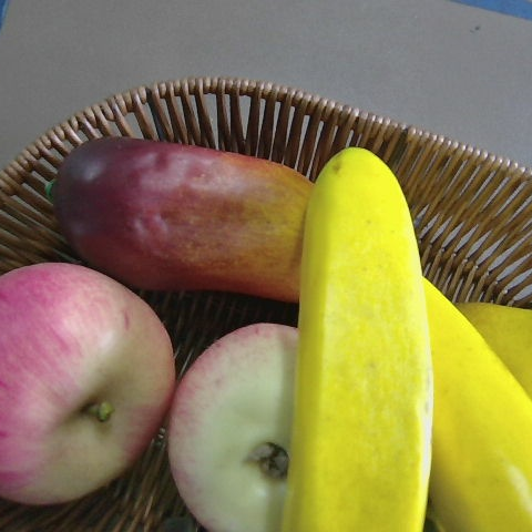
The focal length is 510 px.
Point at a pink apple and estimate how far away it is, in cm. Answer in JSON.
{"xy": [52, 381], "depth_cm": 15.8}
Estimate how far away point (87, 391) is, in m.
0.163
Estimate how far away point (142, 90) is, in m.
0.212
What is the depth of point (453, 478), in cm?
14.7
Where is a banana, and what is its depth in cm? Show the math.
Position in the image: (360, 446)
Edges: (300, 338), (429, 347)
Span in pixels = sqrt((429 - 300)**2 + (347 - 338)**2) = 129 px
True span ~ 3.5 cm
Distance from the camera = focal length * true span / span in pixels = 510 * 3.5 / 129 = 13.8 cm
